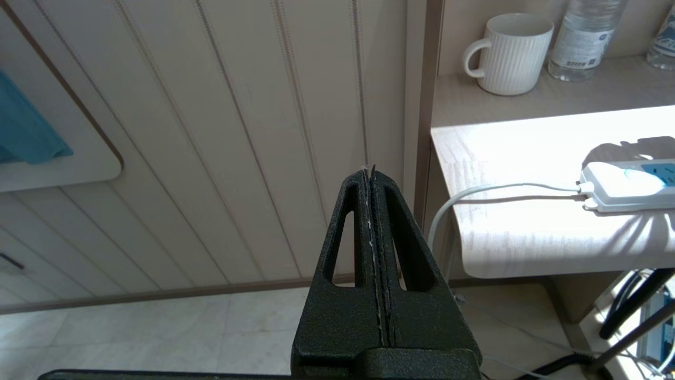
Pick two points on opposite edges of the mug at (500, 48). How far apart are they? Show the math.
Physical span ≈ 10.0 cm
Endpoints: (476, 41), (543, 63)
Span in the image = √((543 − 476)² + (63 − 41)²) = 71 px
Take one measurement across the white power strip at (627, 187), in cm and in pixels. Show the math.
Physical span ≈ 5.5 cm
Endpoints: (626, 161), (628, 210)
Span in the image = √((628 − 626)² + (210 − 161)²) = 49 px
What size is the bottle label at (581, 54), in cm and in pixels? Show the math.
Physical span ≈ 5.2 cm
Endpoints: (580, 68), (584, 31)
Span in the image = √((584 − 580)² + (68 − 31)²) = 37 px
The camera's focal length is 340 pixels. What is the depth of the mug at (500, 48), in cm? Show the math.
Distance from the camera = focal length × physical span / span in the image = 340 × 10.0 / 71 = 47.9 cm
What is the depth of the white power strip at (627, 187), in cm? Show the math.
Distance from the camera = focal length × physical span / span in the image = 340 × 5.5 / 49 = 38.2 cm
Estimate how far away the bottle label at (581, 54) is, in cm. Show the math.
Distance from the camera = focal length × physical span / span in the image = 340 × 5.2 / 37 = 47.8 cm
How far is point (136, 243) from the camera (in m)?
0.944
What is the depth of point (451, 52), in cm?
56.6
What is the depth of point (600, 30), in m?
0.477
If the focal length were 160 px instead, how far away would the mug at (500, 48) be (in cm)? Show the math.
Distance from the camera = focal length × physical span / span in the image = 160 × 10.0 / 71 = 22.5 cm
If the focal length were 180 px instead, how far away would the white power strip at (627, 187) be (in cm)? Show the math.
Distance from the camera = focal length × physical span / span in the image = 180 × 5.5 / 49 = 20.2 cm
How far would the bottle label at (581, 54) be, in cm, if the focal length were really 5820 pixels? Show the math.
Distance from the camera = focal length × physical span / span in the image = 5820 × 5.2 / 37 = 817.9 cm
